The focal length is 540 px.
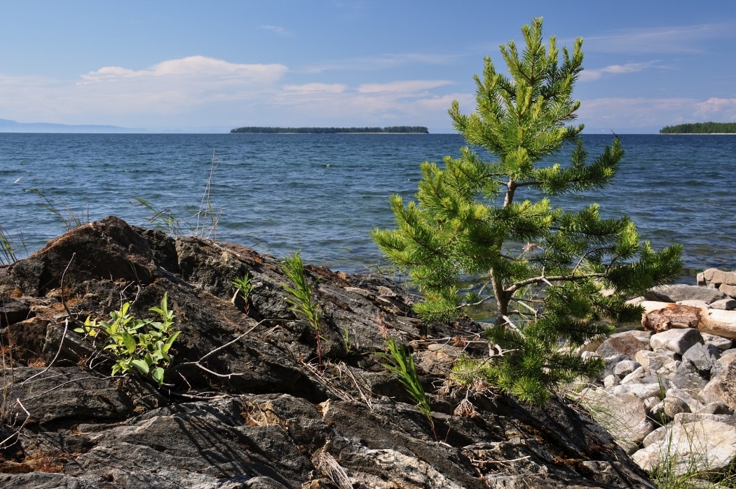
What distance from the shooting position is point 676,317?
891 cm

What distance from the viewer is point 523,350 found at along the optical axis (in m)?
2.90

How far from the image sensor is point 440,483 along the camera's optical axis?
211 cm

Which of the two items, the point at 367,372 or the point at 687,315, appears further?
the point at 687,315

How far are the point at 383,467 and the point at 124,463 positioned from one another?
93cm

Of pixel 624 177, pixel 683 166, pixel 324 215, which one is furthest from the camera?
pixel 683 166

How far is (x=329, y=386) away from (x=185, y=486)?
87 centimetres

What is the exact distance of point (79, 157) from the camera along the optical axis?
4958 centimetres

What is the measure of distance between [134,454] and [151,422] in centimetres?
17

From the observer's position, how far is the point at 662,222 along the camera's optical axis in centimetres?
1768

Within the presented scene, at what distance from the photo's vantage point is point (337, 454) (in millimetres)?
2136

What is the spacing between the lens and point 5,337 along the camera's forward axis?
235 cm

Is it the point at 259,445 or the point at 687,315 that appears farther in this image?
the point at 687,315

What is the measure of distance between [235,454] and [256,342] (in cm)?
71

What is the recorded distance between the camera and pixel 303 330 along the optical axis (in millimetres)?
2892

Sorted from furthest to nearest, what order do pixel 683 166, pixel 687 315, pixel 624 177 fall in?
pixel 683 166 > pixel 624 177 > pixel 687 315

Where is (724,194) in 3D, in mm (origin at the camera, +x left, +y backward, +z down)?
(-16619, -24947, -2321)

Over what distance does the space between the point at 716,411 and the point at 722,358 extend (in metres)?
2.24

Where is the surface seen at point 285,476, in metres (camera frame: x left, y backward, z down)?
(0.30, -2.00, 0.85)

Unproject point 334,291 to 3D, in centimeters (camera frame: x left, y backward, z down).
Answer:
(23, -370, 32)

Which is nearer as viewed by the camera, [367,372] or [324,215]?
[367,372]

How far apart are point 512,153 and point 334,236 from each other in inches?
428

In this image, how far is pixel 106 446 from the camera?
6.30ft
